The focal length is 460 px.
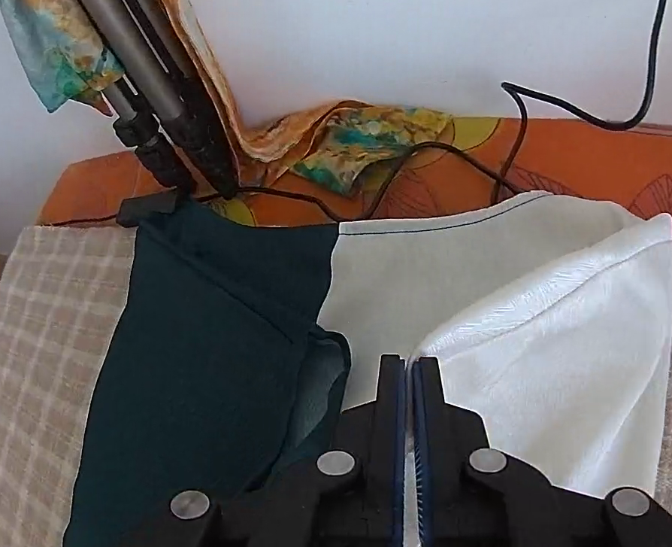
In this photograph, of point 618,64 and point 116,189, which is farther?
point 116,189

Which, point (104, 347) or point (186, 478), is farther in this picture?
point (104, 347)

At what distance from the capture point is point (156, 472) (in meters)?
0.209

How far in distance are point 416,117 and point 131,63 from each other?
0.546ft

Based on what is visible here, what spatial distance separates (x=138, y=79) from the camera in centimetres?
22.0

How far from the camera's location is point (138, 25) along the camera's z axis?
0.199 metres

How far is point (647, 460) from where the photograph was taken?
0.136 m

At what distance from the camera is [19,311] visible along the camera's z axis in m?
0.356

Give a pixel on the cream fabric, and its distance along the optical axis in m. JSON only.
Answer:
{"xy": [555, 320], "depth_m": 0.151}

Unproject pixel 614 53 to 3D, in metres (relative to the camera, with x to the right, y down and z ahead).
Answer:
(0.136, -0.111, 0.181)

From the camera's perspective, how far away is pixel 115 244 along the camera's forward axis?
33.0cm

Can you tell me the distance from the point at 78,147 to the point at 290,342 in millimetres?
372

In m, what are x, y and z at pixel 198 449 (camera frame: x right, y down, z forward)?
(-0.068, 0.085, 0.206)

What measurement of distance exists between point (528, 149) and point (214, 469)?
0.752ft

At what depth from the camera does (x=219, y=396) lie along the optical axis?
0.213 metres

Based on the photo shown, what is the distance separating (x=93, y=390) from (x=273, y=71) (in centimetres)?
22.6

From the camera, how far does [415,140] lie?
10.08 inches

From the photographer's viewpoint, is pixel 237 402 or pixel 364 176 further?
pixel 364 176
